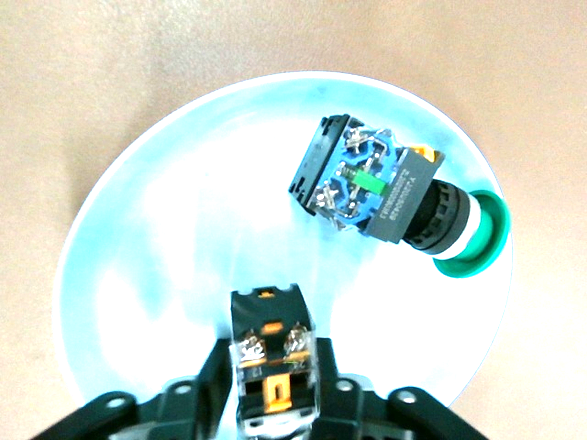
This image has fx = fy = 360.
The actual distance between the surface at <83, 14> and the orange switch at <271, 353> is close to 13 centimetres.
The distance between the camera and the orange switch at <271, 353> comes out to 12 centimetres.
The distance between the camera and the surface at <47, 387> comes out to 15 centimetres.
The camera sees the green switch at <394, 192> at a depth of 12 centimetres.
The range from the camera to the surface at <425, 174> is 12 centimetres.
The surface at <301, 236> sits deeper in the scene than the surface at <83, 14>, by 4 centimetres.
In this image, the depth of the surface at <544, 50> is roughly 16 centimetres.
